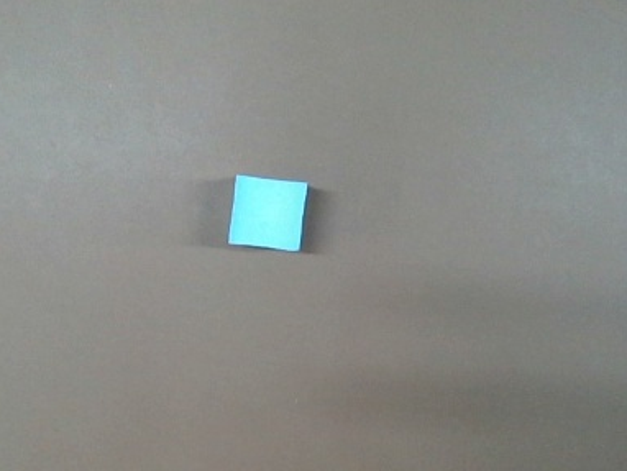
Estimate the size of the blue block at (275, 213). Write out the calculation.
Physical span ≈ 6.0 cm
Edges: (233, 209), (303, 217)
Span in pixels = √((303 - 233)² + (217 - 209)²) = 70 px
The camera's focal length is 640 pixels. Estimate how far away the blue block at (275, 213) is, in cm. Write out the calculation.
Distance = focal length · physical span / span in pixels = 640 · 6.0 / 70 = 54.9 cm
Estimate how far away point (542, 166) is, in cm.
57.2
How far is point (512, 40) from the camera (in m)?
0.557
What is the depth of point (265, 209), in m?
0.537
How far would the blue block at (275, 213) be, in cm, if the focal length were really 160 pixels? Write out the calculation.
Distance = focal length · physical span / span in pixels = 160 · 6.0 / 70 = 13.7 cm
